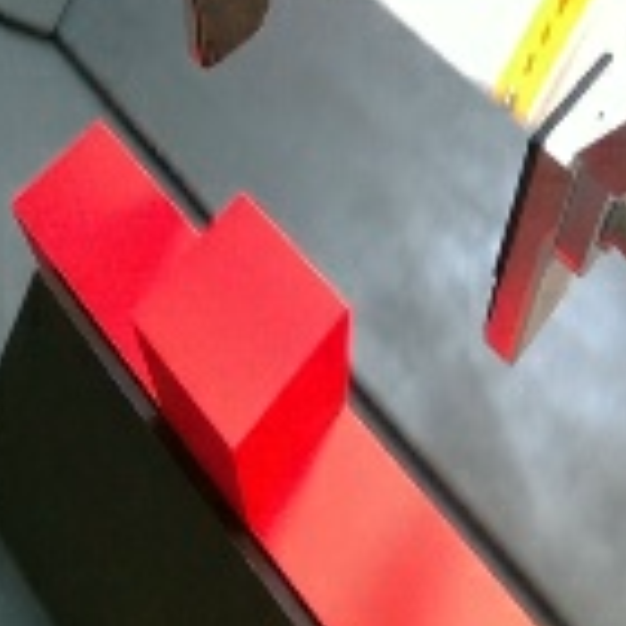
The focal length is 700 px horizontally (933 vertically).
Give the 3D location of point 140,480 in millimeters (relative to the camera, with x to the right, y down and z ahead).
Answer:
(-38, 28, 156)

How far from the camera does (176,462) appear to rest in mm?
152

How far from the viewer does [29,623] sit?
166mm

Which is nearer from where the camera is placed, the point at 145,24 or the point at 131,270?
the point at 131,270

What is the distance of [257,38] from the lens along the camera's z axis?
0.484 meters

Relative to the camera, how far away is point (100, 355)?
162 mm

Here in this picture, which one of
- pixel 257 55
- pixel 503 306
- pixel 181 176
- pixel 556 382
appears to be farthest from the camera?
pixel 257 55

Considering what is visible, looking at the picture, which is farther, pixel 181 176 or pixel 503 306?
pixel 181 176

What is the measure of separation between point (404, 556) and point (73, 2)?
17.72 inches

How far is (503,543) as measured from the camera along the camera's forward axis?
13.82 inches

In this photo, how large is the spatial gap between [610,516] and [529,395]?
0.061 metres

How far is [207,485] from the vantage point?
0.153 m

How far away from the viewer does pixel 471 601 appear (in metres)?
0.143

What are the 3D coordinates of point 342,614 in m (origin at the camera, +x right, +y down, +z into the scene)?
(0.006, 0.046, 0.143)

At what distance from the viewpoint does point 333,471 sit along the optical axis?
0.154 meters

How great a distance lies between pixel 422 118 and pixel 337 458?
331 millimetres

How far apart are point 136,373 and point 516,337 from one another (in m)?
0.086

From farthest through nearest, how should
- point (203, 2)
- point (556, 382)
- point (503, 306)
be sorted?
point (556, 382) > point (203, 2) > point (503, 306)

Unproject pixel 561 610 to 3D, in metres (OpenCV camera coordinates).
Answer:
(0.120, 0.108, 0.339)

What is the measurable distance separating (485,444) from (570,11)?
0.889ft

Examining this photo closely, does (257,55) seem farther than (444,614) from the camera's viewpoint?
Yes

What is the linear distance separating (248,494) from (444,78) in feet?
1.224

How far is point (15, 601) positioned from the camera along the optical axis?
167 mm
